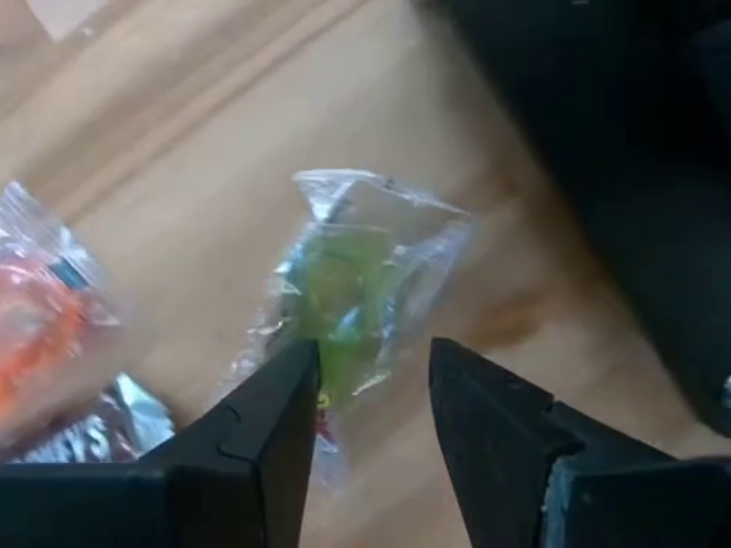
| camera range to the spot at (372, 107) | 10.8 centimetres |
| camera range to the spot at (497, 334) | 12.0 centimetres |
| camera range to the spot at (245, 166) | 10.7 centimetres |
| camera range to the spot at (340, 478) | 12.3 centimetres |
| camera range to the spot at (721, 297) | 9.9 centimetres |
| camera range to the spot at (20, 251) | 10.5 centimetres |
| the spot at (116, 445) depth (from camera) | 10.7 centimetres |
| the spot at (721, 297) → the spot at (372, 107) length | 7.9 centimetres |
